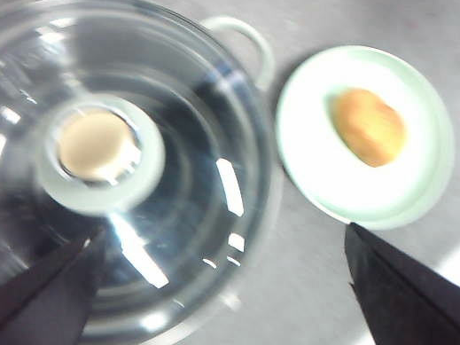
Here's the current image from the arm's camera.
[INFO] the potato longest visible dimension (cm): 9.2
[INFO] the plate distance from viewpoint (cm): 45.1
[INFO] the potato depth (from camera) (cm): 42.5
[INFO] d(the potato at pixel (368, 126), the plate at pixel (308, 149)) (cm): 6.8
